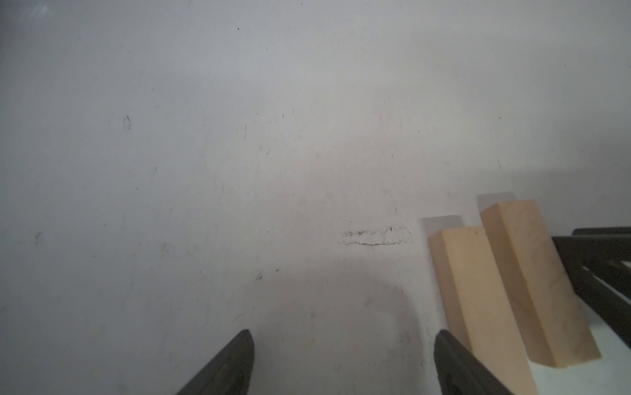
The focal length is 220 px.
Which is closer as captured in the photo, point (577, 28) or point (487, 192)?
point (487, 192)

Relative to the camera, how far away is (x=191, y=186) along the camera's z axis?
0.122 meters

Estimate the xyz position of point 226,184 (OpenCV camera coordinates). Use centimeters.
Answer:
(-6.4, -1.5, 12.4)

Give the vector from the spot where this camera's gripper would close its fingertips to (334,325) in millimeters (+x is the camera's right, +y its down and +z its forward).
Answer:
(-1, -1, 11)

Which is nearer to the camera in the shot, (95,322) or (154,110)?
(95,322)

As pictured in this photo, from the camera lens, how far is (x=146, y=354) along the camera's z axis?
0.308 feet

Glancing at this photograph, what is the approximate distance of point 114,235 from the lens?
0.109 meters

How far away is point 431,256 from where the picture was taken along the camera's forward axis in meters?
0.122

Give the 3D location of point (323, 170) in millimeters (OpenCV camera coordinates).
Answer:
(-9, -24, 133)

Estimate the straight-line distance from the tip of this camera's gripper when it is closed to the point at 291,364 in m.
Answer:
0.024

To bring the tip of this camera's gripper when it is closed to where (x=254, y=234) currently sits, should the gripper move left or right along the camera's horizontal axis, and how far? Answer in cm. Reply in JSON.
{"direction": "left", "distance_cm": 4.3}

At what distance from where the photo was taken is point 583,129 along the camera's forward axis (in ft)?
0.564

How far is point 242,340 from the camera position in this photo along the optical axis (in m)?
0.087

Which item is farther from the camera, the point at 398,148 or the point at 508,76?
the point at 508,76

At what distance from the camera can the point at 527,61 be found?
0.196 metres

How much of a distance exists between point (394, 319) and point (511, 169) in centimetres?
12.5

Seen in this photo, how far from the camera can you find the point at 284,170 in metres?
0.131

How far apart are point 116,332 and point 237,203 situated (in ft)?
0.236

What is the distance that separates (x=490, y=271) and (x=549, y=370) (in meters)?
0.056

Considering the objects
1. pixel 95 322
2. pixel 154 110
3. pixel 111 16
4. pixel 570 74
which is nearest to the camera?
pixel 95 322

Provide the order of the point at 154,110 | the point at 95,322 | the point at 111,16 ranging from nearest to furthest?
the point at 95,322
the point at 154,110
the point at 111,16

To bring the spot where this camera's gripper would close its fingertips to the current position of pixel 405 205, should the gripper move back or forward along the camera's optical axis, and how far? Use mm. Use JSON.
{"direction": "forward", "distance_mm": 37}

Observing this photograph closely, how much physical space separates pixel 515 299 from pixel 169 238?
176mm

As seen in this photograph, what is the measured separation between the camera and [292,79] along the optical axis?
15.8cm

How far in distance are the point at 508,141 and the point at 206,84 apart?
213 mm

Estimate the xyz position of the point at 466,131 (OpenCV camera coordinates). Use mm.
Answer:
(90, -55, 157)

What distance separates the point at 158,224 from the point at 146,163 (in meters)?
0.037
